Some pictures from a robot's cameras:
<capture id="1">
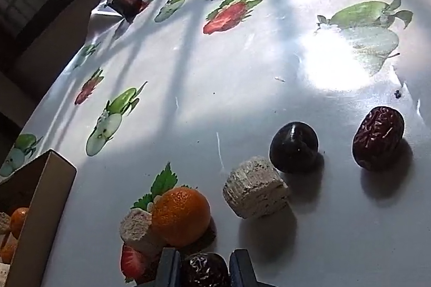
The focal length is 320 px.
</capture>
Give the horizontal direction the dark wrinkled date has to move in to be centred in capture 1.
left
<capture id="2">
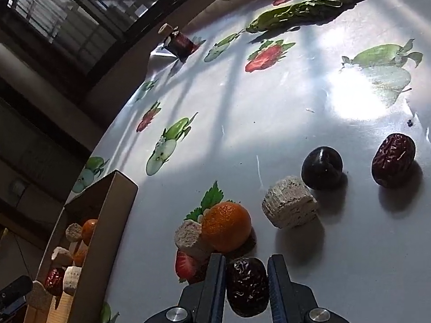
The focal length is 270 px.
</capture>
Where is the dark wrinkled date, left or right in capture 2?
right
